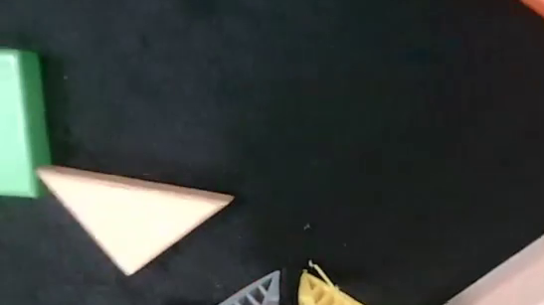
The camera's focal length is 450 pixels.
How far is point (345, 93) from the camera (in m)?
0.11
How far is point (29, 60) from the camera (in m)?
0.11
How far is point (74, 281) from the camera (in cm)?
12.6
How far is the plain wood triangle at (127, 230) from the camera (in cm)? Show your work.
Physical size ≈ 2.3 cm
Edge pixels: (121, 268), (136, 179)
Size in pixels = sqrt((136 - 121)^2 + (268 - 179)^2) = 90 px
Depth = focal length * physical size / size in pixels = 450 * 2.3 / 90 = 11.5 cm
